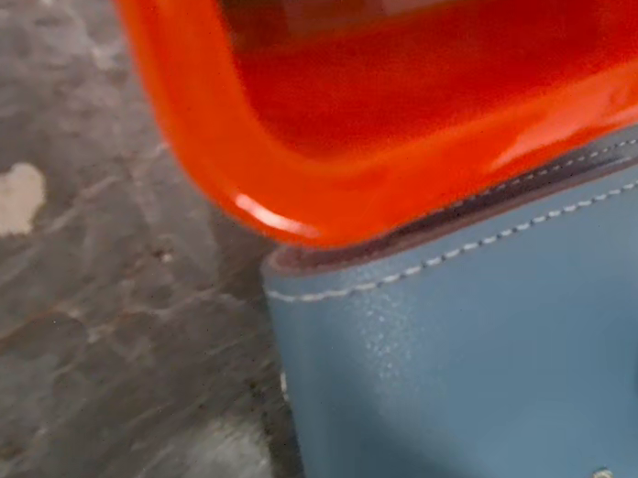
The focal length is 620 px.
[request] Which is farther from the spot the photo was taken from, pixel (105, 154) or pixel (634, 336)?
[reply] Pixel (634, 336)
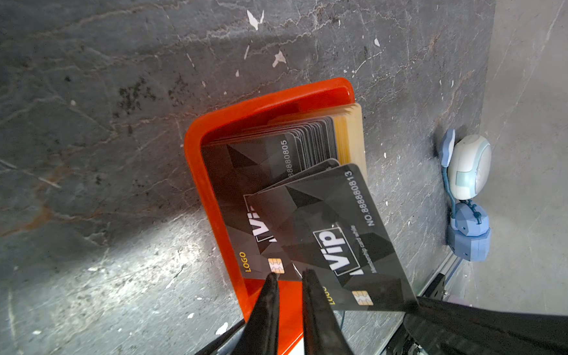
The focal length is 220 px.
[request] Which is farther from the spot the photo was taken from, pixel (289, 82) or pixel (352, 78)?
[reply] Pixel (352, 78)
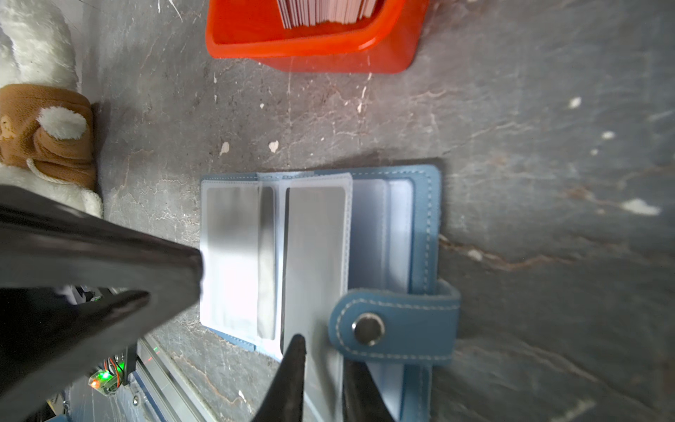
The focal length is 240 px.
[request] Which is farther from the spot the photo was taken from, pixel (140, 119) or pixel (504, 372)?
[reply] Pixel (140, 119)
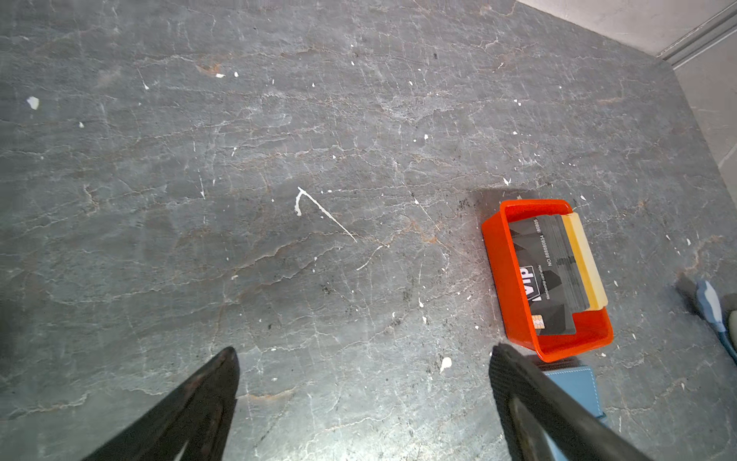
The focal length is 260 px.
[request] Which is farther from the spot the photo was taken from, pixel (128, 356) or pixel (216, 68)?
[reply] Pixel (216, 68)
